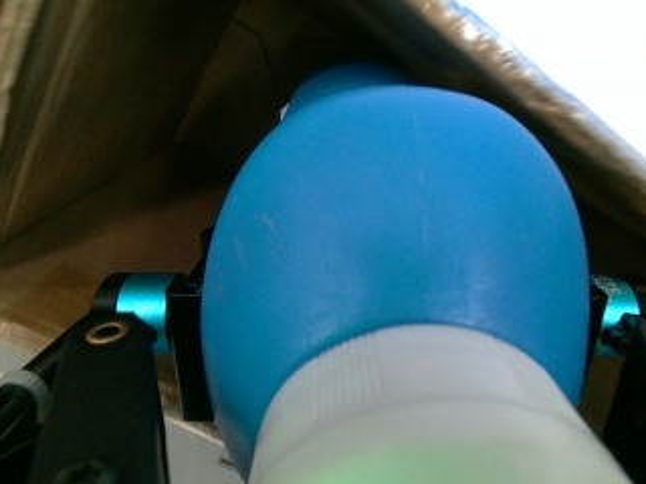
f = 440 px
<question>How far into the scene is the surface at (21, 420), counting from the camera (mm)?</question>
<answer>Maybe 67mm.</answer>
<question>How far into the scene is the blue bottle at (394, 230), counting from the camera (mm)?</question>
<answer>Maybe 65mm.</answer>
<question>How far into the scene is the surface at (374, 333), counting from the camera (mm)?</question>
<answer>Maybe 62mm.</answer>
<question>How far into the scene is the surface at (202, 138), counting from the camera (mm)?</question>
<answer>Maybe 232mm.</answer>
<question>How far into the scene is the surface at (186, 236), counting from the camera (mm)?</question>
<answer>Maybe 159mm.</answer>
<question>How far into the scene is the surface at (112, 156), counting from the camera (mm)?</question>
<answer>Maybe 147mm.</answer>
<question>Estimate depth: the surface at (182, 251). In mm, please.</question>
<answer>I'd say 150mm.</answer>
